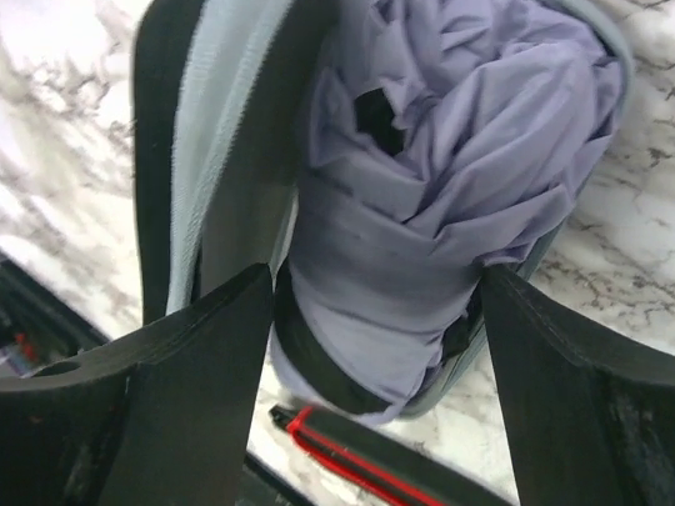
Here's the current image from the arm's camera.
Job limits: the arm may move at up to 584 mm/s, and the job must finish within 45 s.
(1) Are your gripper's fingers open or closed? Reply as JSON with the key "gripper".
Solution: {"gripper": "open"}
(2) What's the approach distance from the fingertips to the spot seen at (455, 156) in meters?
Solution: 0.005 m
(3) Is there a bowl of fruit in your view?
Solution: No, there isn't.
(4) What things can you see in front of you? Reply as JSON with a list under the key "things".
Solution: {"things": ["bundled greyish-purple fabric", "open grey and black case", "black and red long object", "marble-patterned surface", "black gripper fingers"]}
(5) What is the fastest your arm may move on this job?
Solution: Your arm may move at up to 584 mm/s.
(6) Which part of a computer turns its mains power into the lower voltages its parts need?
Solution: The power supply unit
